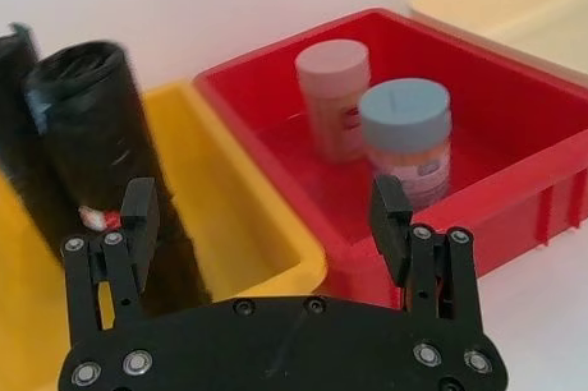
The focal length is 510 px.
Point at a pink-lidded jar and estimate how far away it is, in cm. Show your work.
Pixel: (335, 93)
Endpoints: (328, 42), (354, 159)
Span in the image = sqrt((354 - 328)^2 + (159 - 42)^2) = 120 px
True span: about 9.7 cm
Depth = focal length * true span / span in the image = 510 * 9.7 / 120 = 41.2 cm
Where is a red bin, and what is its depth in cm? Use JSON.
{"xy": [528, 111], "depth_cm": 35.1}
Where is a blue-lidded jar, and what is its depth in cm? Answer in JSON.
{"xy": [407, 138], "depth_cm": 30.6}
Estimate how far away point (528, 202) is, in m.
0.28
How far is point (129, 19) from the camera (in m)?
0.45
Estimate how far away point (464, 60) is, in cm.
39.4
